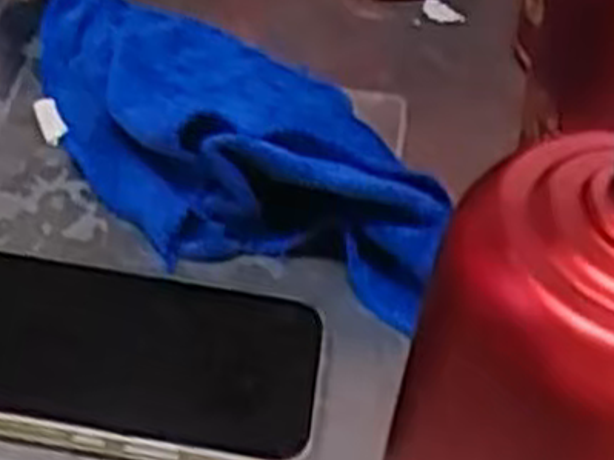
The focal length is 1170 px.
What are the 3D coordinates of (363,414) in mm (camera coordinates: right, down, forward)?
(19, 61, 402)

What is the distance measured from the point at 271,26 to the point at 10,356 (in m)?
0.301

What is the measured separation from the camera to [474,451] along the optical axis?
0.276m

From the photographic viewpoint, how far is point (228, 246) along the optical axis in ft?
1.483

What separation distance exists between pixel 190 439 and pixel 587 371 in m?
0.172

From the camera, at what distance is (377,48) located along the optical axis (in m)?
0.602

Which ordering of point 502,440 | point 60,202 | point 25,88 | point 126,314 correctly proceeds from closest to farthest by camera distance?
point 502,440 → point 126,314 → point 60,202 → point 25,88

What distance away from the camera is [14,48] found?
0.534 metres

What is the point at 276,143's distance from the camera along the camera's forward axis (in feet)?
1.407

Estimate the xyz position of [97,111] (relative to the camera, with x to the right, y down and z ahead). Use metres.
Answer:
(-0.086, -0.049, 0.479)

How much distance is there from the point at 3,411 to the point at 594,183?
21.6cm

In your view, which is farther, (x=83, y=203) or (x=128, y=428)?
(x=83, y=203)

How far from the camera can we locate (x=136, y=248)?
0.456 meters

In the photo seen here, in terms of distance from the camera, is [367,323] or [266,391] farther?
[367,323]

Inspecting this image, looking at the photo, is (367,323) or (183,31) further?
(183,31)

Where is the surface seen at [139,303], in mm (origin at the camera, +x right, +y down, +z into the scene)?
(-60, 26, 419)

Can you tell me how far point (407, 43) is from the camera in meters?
0.590

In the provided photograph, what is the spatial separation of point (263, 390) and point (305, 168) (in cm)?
8.4

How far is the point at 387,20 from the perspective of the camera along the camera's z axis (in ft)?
1.945

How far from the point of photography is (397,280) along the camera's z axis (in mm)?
443

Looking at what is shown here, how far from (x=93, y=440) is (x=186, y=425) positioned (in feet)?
0.101

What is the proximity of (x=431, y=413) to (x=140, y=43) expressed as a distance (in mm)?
260

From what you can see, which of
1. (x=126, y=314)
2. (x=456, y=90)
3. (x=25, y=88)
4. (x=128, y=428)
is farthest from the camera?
(x=456, y=90)
